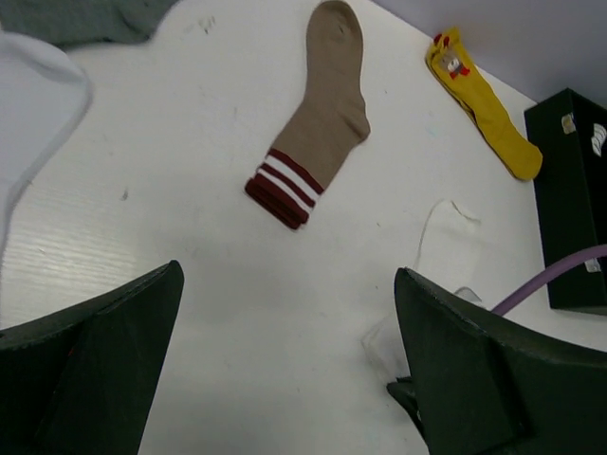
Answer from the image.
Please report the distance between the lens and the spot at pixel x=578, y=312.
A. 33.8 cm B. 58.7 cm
B. 58.7 cm
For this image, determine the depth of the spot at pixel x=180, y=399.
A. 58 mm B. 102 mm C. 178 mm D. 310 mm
D. 310 mm
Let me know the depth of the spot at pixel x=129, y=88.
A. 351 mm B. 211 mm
A. 351 mm
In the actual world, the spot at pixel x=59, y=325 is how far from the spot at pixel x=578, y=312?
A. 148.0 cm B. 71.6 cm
B. 71.6 cm
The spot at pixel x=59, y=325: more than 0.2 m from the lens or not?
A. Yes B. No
B. No
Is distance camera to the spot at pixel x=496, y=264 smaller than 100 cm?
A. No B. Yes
B. Yes
